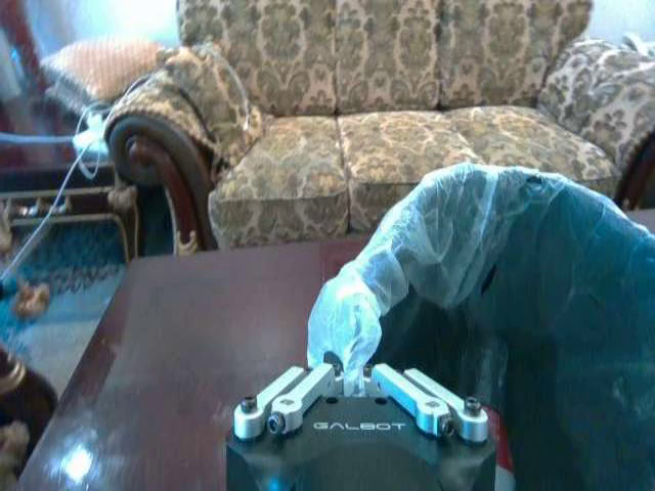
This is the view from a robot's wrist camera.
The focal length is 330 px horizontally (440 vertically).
Compute the depth of the whitish bag at (440,236) in camera coordinates. Report lengths in feet. Leave out the unit.
0.8
Report the depth value at the spot at pixel (331,97). Report lengths in feet. Leave out the unit.
5.4
Depth estimate for the spot at pixel (108,260), please. Report lengths in feet. Leave out the unit.
5.3
Checking: how far is the spot at pixel (79,409) from my camera right now? Report lengths in feet. Leave out the unit.
1.9
How far is it from the spot at pixel (79,409) over to the spot at pixel (108,260)? Report lengths in feet. Leave out the unit.
4.1
